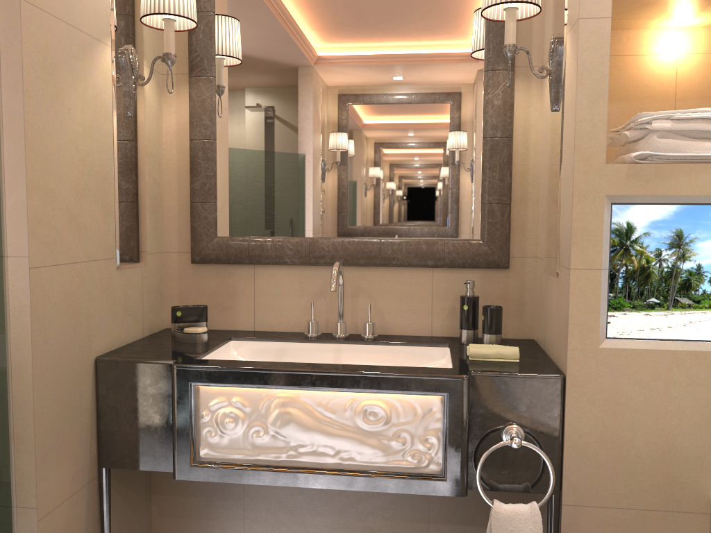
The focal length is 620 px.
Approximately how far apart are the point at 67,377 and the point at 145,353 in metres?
0.24

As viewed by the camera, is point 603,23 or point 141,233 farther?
point 141,233

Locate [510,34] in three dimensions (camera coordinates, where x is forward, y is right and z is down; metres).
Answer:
(1.80, 0.45, -0.68)

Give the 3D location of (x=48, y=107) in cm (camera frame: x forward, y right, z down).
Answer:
(157, -78, -40)

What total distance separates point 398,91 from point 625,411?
1.23m

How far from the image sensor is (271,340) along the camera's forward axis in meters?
2.10

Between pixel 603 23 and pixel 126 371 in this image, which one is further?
pixel 126 371

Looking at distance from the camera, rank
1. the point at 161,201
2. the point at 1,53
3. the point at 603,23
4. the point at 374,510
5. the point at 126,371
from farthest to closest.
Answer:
the point at 161,201 → the point at 374,510 → the point at 126,371 → the point at 603,23 → the point at 1,53

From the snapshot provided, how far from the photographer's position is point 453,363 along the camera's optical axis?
1.75 m

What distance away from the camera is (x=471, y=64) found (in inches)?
81.3

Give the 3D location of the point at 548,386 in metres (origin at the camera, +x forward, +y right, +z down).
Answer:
(1.64, 0.52, 0.32)

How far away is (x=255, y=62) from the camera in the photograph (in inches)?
84.7

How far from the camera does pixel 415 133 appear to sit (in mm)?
2104

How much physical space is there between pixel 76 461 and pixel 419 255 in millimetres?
1218

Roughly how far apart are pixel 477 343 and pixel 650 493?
2.13 feet

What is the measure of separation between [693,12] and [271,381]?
1.58 m

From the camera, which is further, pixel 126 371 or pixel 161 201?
pixel 161 201

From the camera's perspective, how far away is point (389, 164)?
6.96 feet

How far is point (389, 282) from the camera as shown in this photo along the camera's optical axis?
217 centimetres

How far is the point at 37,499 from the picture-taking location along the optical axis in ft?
5.08

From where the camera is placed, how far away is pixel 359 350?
2.06 metres

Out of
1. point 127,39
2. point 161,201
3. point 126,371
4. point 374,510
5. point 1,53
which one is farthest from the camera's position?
point 161,201

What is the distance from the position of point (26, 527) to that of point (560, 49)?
1.92 m
